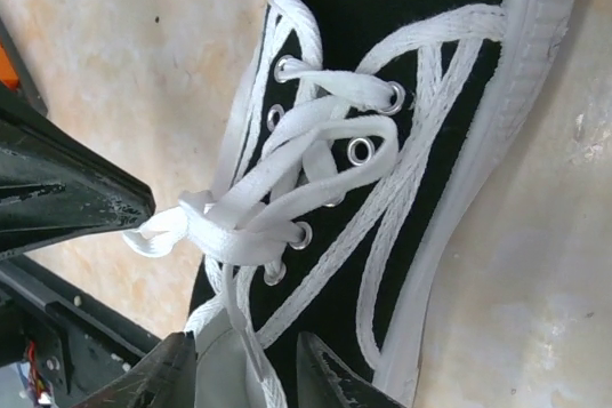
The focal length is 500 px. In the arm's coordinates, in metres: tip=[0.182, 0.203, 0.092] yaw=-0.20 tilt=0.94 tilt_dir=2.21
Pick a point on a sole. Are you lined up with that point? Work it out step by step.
Sole: at (526, 56)
Going straight down, the gripper lands at: (255, 335)
Error right in the image: about 0.051 m
Error up in the image: about 0.080 m
Image right, in the arm's axes = (cos(yaw), sin(yaw)) = (cos(-0.20), sin(-0.20)) = (0.980, -0.199)
Image up, in the arm's axes = (-sin(yaw), cos(yaw)) = (0.199, 0.980)
Move = error right * image right + error up * image up = 0.051 * (0.980, -0.199) + 0.080 * (0.199, 0.980) = (0.066, 0.068) m
Goal = tip + move = (0.182, 0.203) + (0.066, 0.068) = (0.248, 0.271) m
Distance to move = sqrt(0.066^2 + 0.068^2) = 0.095 m
Lined up (within 0.02 m)? 0.095 >= 0.02, so no
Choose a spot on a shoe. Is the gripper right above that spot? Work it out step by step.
Shoe: at (388, 92)
Going straight down, the gripper lands at: (255, 335)
Error right in the image: about 0.027 m
Error up in the image: about 0.071 m
Image right, in the arm's axes = (cos(yaw), sin(yaw)) = (cos(-0.20), sin(-0.20)) = (0.980, -0.199)
Image up, in the arm's axes = (-sin(yaw), cos(yaw)) = (0.199, 0.980)
Move = error right * image right + error up * image up = 0.027 * (0.980, -0.199) + 0.071 * (0.199, 0.980) = (0.041, 0.064) m
Goal = tip + move = (0.182, 0.203) + (0.041, 0.064) = (0.223, 0.267) m
Distance to move = sqrt(0.041^2 + 0.064^2) = 0.076 m
Lined up (within 0.02 m)? 0.076 >= 0.02, so no
